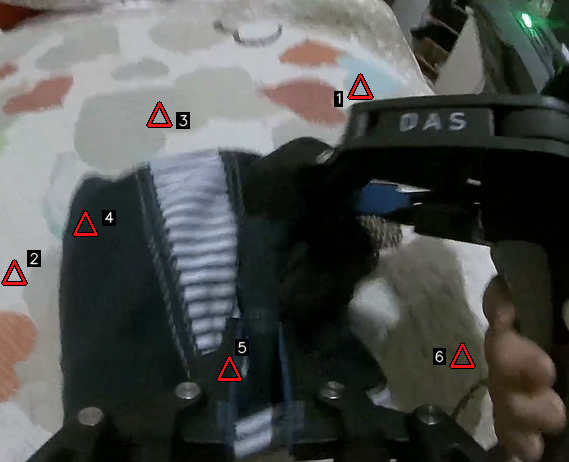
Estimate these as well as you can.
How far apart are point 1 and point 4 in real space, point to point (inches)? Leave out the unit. 13.7
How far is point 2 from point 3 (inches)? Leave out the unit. 7.2
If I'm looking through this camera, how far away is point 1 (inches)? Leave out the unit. 14.4
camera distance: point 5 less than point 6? Yes
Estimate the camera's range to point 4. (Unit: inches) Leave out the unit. 5.7
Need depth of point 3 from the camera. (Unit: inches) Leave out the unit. 10.2
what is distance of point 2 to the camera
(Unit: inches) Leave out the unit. 5.8
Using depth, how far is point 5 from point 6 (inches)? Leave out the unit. 7.2
